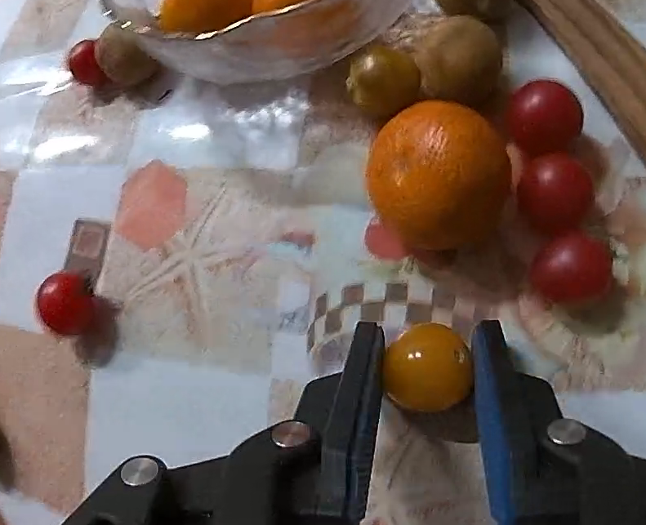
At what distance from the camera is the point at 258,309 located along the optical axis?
14.5cm

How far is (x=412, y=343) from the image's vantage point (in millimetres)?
110

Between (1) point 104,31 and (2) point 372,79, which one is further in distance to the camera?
(1) point 104,31

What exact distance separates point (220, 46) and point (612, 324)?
0.424 feet

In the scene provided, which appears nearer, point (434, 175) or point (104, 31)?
point (434, 175)

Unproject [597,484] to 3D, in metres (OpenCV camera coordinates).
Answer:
(0.036, 0.033, 0.058)

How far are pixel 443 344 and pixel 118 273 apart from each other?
11.0 cm

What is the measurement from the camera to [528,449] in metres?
0.070

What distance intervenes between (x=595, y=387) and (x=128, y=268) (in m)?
0.146

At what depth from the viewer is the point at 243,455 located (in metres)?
0.074

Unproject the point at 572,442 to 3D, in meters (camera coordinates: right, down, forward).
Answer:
(0.037, 0.029, 0.068)

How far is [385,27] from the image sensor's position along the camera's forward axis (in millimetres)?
139

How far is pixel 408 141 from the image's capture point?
11.5cm

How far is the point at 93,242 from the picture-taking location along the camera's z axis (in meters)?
0.167

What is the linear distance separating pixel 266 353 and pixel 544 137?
0.097 m

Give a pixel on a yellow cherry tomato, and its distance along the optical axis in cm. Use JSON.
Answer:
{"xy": [427, 367], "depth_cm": 10.7}

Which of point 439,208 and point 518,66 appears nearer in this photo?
point 439,208

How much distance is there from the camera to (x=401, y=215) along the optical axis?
119 mm
